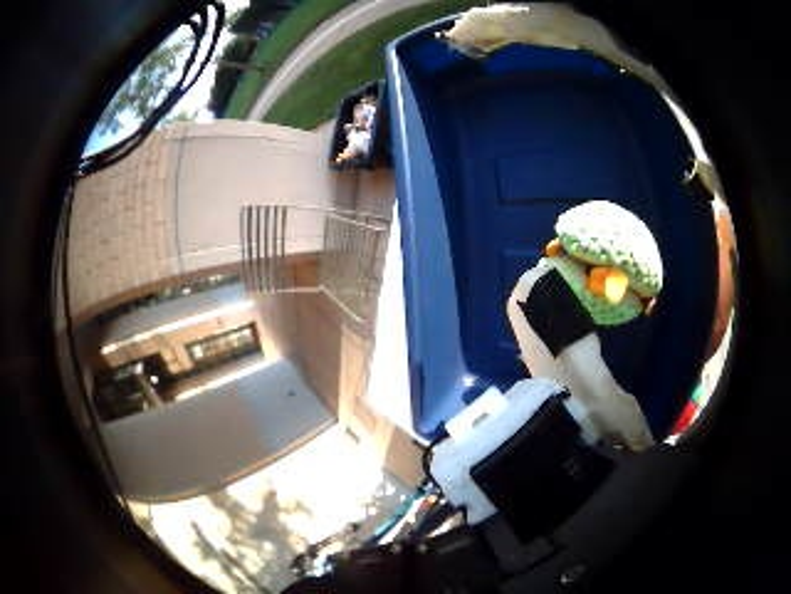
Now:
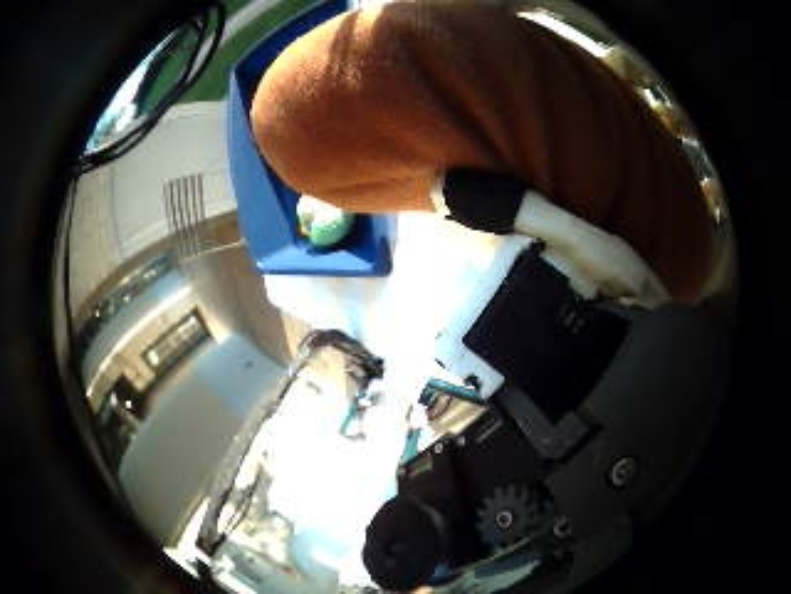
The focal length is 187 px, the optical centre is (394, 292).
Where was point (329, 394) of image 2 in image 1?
[367, 448]
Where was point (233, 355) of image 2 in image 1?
[278, 378]
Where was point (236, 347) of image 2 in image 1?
[283, 372]
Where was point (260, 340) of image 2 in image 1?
[311, 374]
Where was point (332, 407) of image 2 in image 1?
[365, 460]
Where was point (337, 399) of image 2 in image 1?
[374, 456]
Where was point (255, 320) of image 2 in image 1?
[311, 355]
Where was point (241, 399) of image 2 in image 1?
[273, 424]
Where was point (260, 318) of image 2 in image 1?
[317, 355]
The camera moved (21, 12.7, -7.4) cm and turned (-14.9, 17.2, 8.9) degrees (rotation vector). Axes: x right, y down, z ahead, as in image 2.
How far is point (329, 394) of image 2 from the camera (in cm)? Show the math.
Match in image 1: (367, 448)
Lens distortion: too large to triangulate
Estimated depth ≈ 281.4 cm
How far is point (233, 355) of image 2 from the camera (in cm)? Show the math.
Match in image 1: (278, 378)
Lens distortion: too large to triangulate
Estimated depth ≈ 283.6 cm
